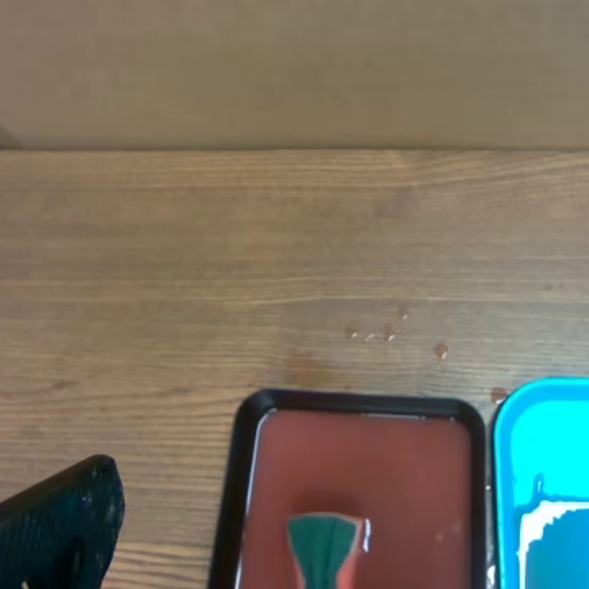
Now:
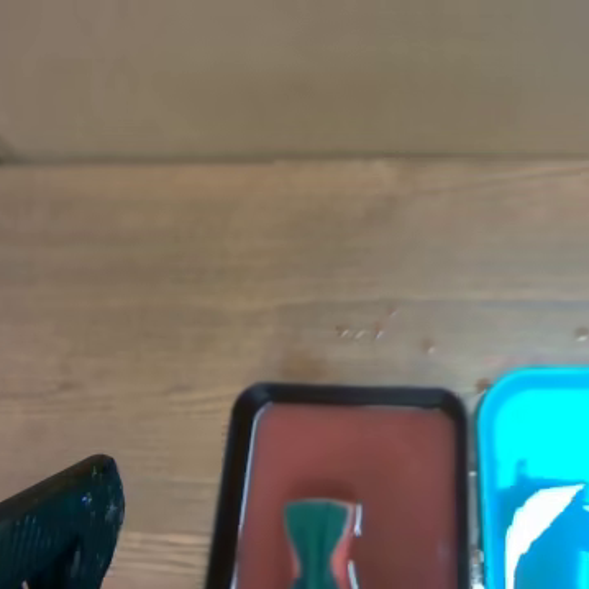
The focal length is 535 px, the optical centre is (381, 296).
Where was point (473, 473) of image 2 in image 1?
[488, 488]
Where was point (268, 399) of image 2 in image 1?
[272, 406]
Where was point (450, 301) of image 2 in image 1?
[465, 303]
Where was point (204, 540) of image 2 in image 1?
[205, 553]
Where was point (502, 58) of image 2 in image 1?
[528, 44]
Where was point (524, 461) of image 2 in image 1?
[542, 477]
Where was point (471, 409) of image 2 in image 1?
[487, 420]
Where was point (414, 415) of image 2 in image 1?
[426, 425]
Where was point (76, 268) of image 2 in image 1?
[72, 260]
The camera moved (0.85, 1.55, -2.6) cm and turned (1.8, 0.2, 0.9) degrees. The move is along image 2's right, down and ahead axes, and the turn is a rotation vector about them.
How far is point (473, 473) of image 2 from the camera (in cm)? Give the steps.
In image 1: (488, 488)
Lens distortion: small
With the camera's turn undone = (488, 488) rotated by (-1.8, -0.2, -0.9) degrees = (490, 505)
Disparity in y = 505 − 473 = 32 px
Pixels from centre = 505 − 296 = 209 px
Depth = (focal length × move down − pixels from centre × move ahead) / disparity = (535 × 1.55 − 209 × (-2.6)) / 32 = (829.25 − (-543.4)) / 32 = 1372.65 / 32 = 42.9 cm
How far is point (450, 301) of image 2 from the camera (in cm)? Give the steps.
In image 1: (465, 303)
Lens distortion: small
With the camera's turn undone = (465, 303) rotated by (-1.8, -0.2, -0.9) degrees = (463, 319)
Disparity in y = 319 − 301 = 18 px
Pixels from centre = 319 − 296 = 23 px
Depth = (focal length × move down − pixels from centre × move ahead) / disparity = (535 × 1.55 − 23 × (-2.6)) / 18 = (829.25 − (-59.8)) / 18 = 889.05 / 18 = 49.4 cm
